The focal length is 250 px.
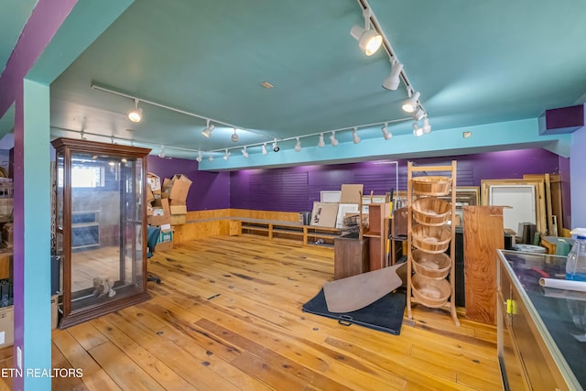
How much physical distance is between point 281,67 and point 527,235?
4322 millimetres

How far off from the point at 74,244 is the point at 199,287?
1646 millimetres

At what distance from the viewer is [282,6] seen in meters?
1.51

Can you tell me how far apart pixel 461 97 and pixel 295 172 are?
15.6 feet

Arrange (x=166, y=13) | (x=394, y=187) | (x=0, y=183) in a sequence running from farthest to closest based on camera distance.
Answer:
1. (x=394, y=187)
2. (x=0, y=183)
3. (x=166, y=13)

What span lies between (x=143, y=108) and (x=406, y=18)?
3160 millimetres

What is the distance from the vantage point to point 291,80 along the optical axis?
2492 mm

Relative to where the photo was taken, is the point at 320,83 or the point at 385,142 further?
the point at 385,142

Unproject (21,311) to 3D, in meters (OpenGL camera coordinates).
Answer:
(-1.67, -0.72, -1.55)

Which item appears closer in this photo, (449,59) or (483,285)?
(449,59)

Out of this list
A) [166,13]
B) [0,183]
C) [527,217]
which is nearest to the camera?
[166,13]

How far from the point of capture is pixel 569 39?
1.81m

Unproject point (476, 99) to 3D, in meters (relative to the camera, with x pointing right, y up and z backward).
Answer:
(2.16, 1.13, -2.95)

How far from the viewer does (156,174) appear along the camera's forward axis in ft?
22.6

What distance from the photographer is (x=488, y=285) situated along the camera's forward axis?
2703mm

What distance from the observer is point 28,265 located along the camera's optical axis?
1518 millimetres

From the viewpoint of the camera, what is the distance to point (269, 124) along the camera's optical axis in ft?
13.4

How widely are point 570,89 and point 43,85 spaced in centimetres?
463

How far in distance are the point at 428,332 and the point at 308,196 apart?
4.83 m

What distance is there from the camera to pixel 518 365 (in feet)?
4.25

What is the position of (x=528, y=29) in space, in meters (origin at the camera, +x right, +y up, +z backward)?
(1.61, 1.13, -1.71)

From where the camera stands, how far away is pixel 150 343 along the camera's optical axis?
2377 mm

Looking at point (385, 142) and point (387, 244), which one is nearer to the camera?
point (387, 244)
